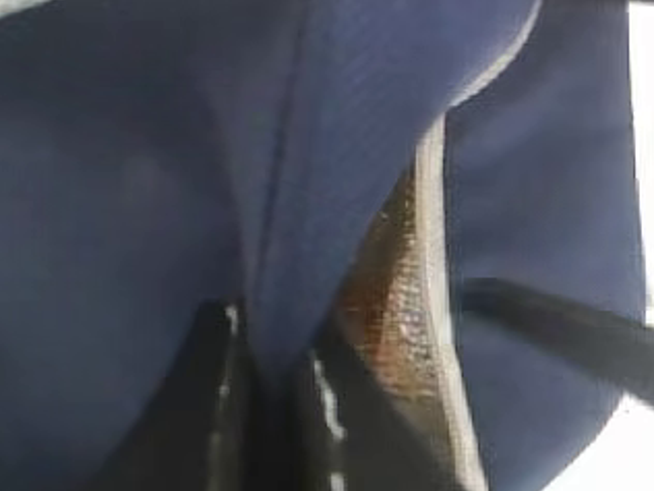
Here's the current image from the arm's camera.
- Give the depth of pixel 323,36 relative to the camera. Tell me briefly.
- Pixel 323,36 lies at roughly 9.8 cm from the camera.
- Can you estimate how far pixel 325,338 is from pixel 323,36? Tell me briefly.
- As the crow flies, pixel 323,36 to pixel 325,338 is 3.1 cm.
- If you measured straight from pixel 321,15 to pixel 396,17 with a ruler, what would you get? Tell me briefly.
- From pixel 321,15 to pixel 396,17 it is 0.9 cm.
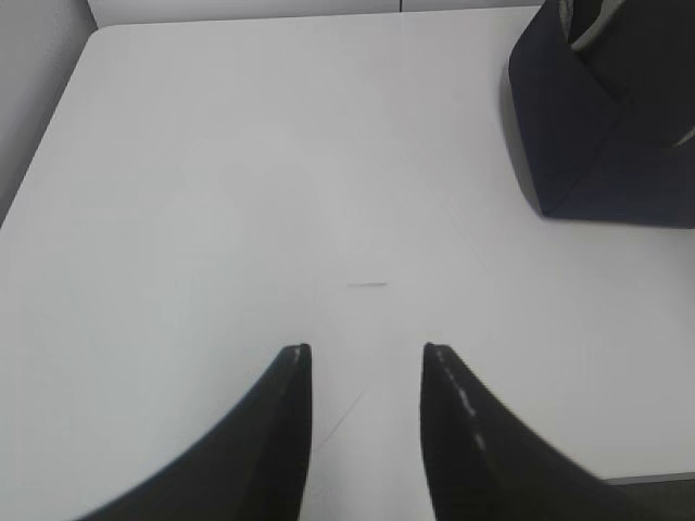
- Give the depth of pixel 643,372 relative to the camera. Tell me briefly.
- Pixel 643,372 lies at roughly 37.9 cm from the camera.
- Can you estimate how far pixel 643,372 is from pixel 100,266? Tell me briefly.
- As the crow flies, pixel 100,266 to pixel 643,372 is 42.3 cm.
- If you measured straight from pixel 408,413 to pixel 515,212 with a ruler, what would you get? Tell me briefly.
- From pixel 408,413 to pixel 515,212 it is 21.1 cm.
